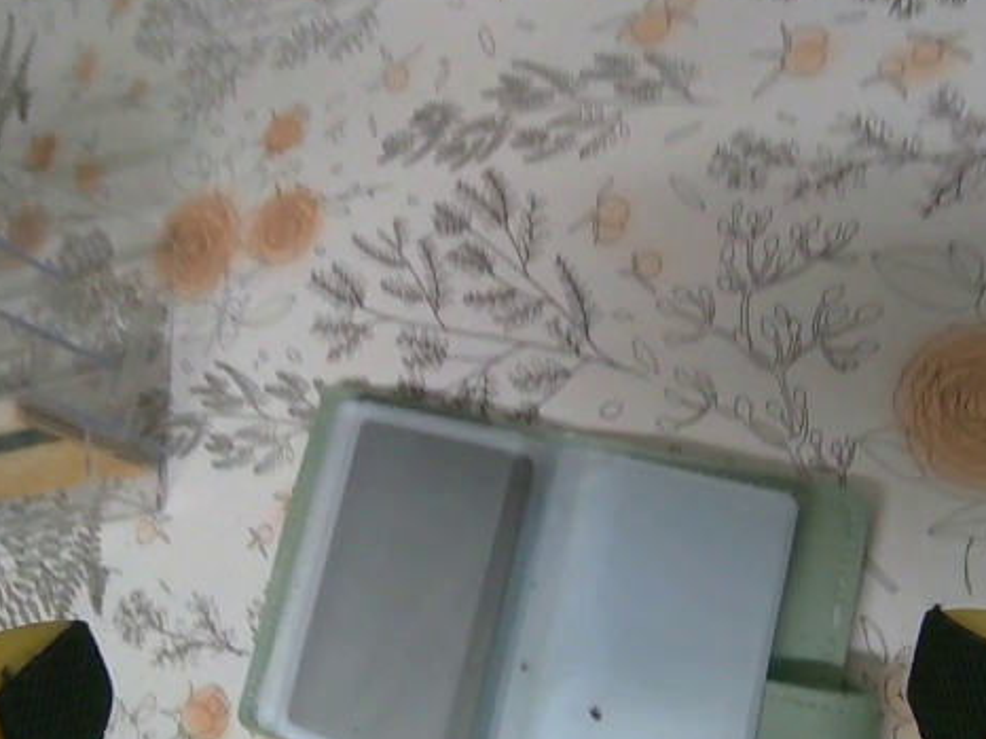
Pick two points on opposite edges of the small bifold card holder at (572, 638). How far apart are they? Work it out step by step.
True size ≈ 16.4 cm
Edge pixels: (272, 585), (877, 708)
Size in the image = √((877 - 272)² + (708 - 585)²) = 617 px
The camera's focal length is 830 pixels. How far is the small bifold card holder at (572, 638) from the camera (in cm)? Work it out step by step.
Depth = focal length × true size / size in the image = 830 × 16.4 / 617 = 22.1 cm
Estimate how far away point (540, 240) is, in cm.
24.6
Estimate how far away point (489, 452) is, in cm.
22.2
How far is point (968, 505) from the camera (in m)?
0.183
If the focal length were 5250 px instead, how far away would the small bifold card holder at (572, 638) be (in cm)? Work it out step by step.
Depth = focal length × true size / size in the image = 5250 × 16.4 / 617 = 139.5 cm
